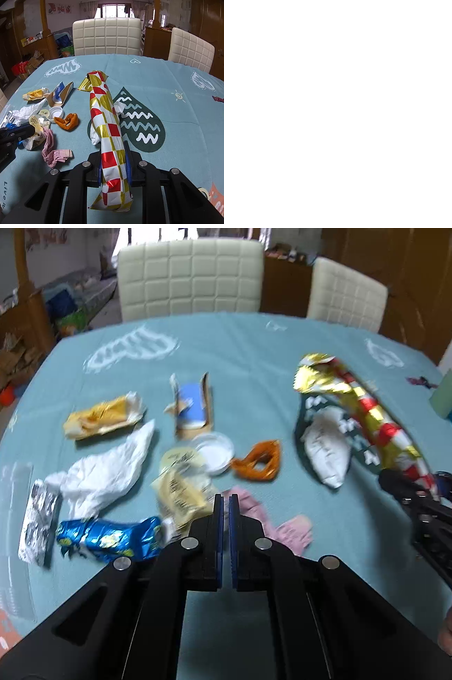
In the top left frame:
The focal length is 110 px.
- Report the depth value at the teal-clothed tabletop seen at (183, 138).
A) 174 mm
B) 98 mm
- A)
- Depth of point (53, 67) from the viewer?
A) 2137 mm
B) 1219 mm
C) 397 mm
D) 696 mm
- C)
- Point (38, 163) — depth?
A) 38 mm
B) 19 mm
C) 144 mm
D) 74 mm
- C)
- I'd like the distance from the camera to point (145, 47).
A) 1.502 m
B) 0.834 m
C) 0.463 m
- A)
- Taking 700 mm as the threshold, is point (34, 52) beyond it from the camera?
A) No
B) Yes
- B)
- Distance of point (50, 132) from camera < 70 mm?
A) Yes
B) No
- B)
